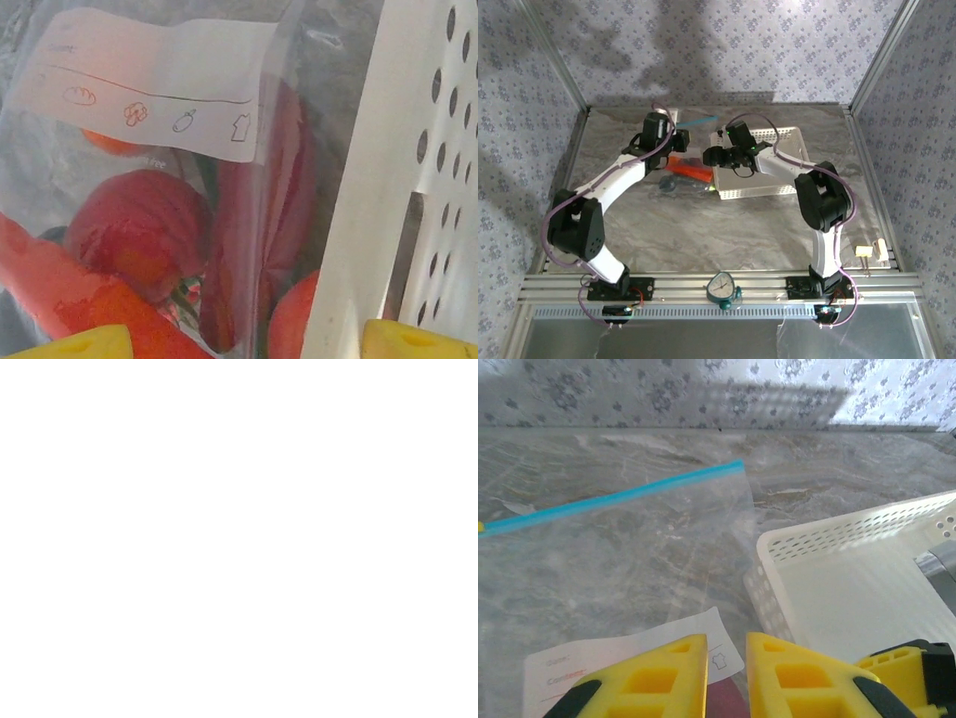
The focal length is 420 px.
The gripper must shift which way to line up with the white perforated basket at (457, 139), left or right? Going by the photo, right.
With 3 centimetres more along my pointing direction, would I still be short of the white perforated basket at (457, 139)? Yep.
